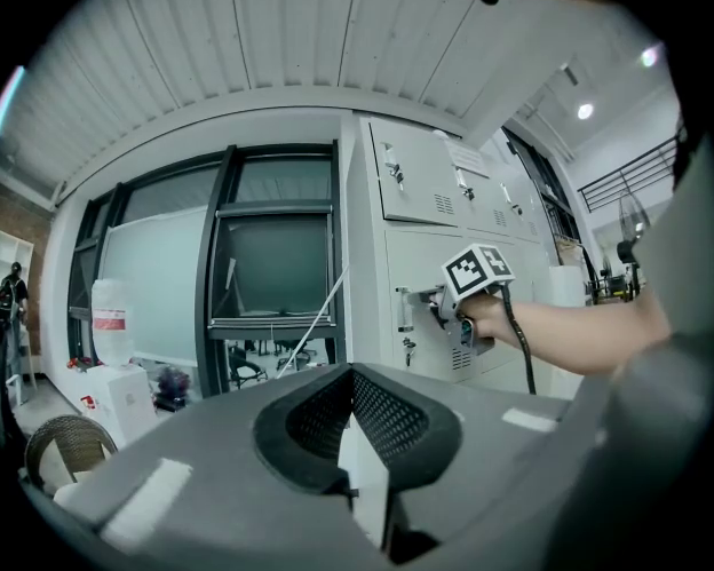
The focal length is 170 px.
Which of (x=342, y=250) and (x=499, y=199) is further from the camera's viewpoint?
(x=342, y=250)

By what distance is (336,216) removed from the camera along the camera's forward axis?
3.707ft

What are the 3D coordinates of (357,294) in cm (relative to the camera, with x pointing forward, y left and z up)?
(61.7, -0.2, -3.3)

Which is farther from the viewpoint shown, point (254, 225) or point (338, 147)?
point (338, 147)

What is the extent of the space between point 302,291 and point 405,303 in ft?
2.919

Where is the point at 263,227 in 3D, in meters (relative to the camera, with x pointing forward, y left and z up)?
(1.130, 0.678, 0.426)

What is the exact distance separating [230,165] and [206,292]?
1055mm

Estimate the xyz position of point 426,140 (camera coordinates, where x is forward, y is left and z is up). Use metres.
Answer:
(0.508, -0.261, 0.545)

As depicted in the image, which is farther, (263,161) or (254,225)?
(263,161)

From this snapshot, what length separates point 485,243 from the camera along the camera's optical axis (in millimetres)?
487

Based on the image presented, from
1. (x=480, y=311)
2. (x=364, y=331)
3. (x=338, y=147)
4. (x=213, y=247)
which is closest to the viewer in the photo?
(x=480, y=311)

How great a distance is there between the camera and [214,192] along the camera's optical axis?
96.5cm

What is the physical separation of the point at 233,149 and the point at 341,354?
1.874 metres

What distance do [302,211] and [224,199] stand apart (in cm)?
66.3

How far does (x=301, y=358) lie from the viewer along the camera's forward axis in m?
1.158

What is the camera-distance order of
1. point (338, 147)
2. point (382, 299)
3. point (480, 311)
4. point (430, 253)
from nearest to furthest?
point (480, 311), point (382, 299), point (430, 253), point (338, 147)

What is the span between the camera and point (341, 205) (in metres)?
1.124

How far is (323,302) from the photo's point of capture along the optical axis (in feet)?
3.783

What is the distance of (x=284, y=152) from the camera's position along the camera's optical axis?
1255 mm

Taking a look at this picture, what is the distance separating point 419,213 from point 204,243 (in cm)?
127.9

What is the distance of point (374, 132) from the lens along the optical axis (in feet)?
1.503

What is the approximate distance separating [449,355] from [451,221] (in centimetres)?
38.5

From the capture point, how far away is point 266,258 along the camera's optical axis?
112.9cm
